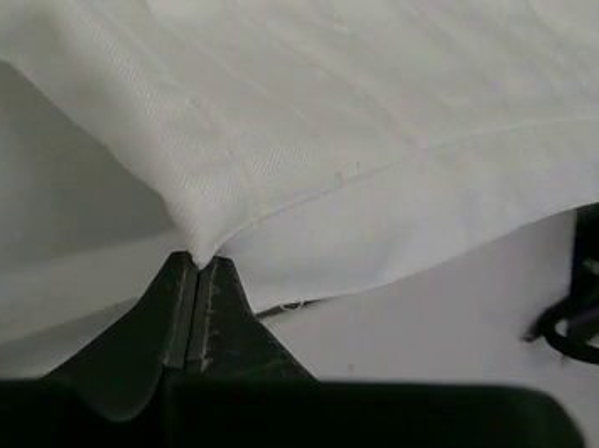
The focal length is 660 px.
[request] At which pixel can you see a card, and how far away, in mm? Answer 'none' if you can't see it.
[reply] none
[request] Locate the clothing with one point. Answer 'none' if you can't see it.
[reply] 341,37
